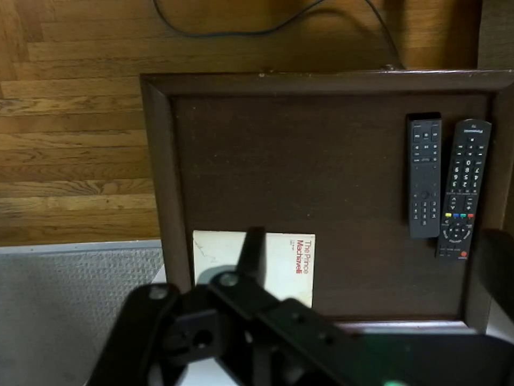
To tow the black Panasonic remote at column 465, row 187 toward the nearer side edge of the picture, do you pull it right?
Yes
Sweeping the book closer to the plainer black remote at column 424, row 174: fingers go on which side of the book, left or right, in the camera view?
Left
If the image were displayed upside down on a monitor, which of the book or the plainer black remote at column 424, row 174 would a viewer see further down the screen?
The plainer black remote
Would moving the book rightward in the camera view bring it horizontally closer to the black Panasonic remote at column 465, row 187?
Yes
If a scanner read this picture from top to bottom, which of the plainer black remote at column 424, row 174 or the book would get scanned first?
The plainer black remote
